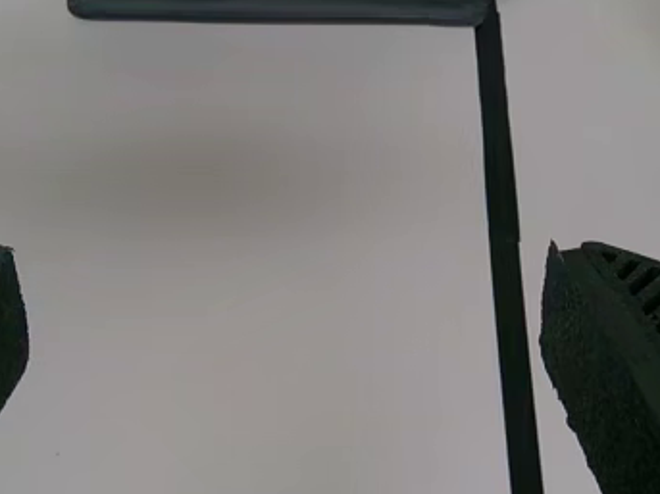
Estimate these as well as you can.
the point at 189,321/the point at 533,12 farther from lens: the point at 533,12
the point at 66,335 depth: 44.8 cm
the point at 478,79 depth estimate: 51.7 cm
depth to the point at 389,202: 48.0 cm
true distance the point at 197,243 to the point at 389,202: 12.3 cm
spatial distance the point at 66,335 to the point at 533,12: 38.7 cm
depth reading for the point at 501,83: 51.6 cm
